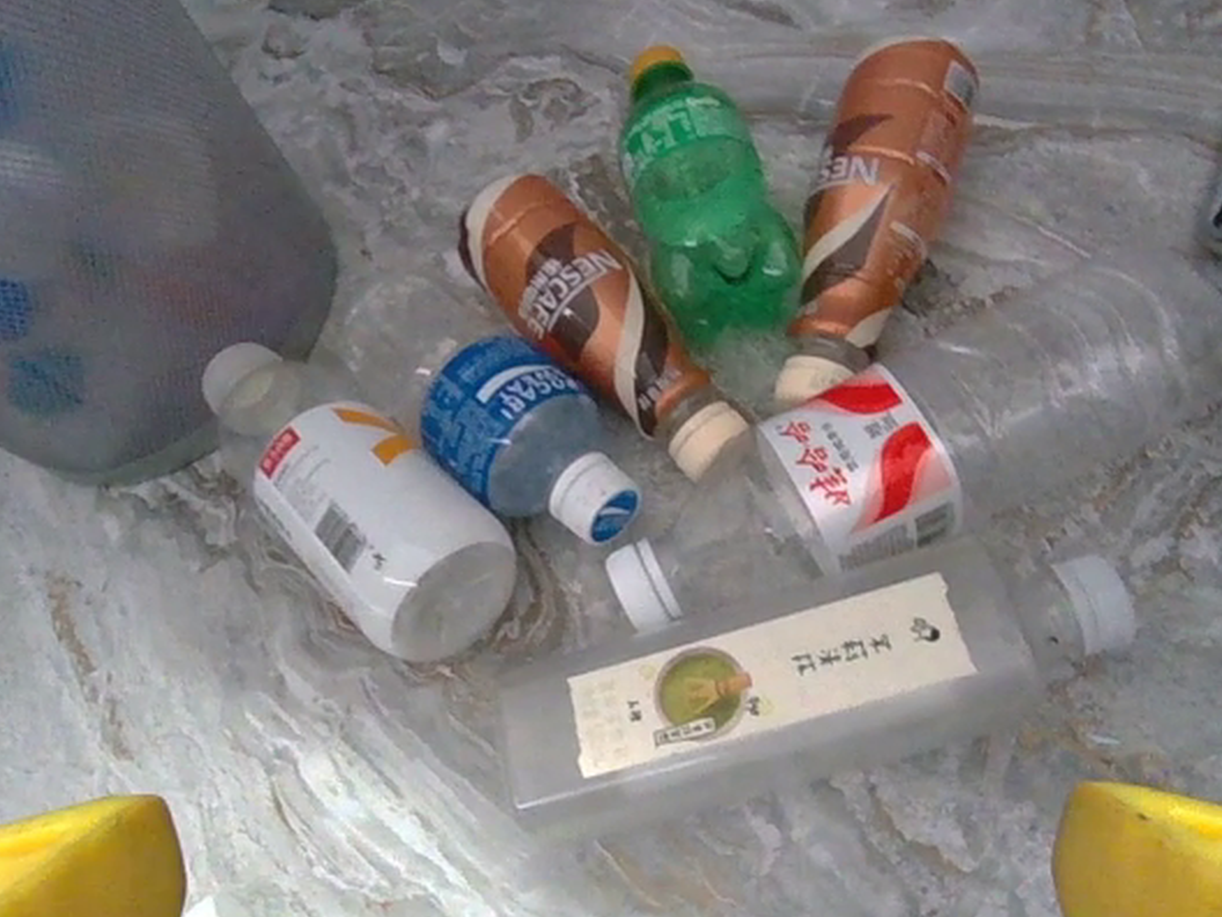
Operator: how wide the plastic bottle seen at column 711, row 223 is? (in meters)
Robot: Approximately 0.056 m
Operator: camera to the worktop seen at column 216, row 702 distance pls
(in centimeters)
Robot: Approximately 39.8 cm
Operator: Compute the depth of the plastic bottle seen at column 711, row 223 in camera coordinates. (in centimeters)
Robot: Approximately 36.9 cm
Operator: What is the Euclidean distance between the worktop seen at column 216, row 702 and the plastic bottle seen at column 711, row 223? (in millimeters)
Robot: Approximately 298 mm
